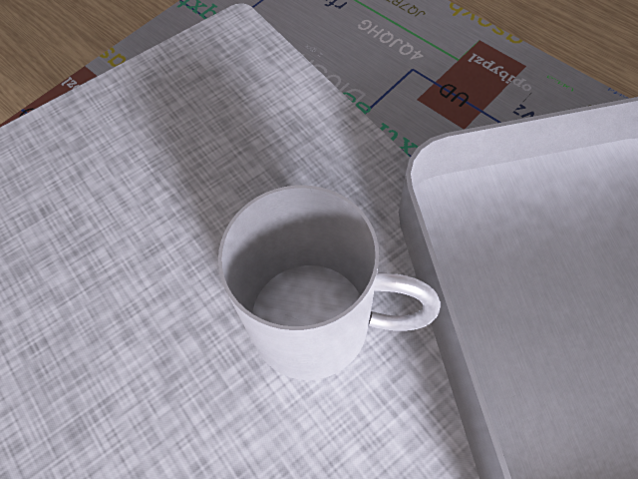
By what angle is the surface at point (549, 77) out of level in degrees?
0 degrees
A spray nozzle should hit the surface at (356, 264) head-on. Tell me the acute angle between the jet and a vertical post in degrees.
89 degrees
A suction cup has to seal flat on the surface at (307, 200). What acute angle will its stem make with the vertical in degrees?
90 degrees
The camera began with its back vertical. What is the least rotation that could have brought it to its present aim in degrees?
62 degrees
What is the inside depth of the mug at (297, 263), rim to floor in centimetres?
10.3cm
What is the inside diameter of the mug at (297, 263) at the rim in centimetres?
8.2cm
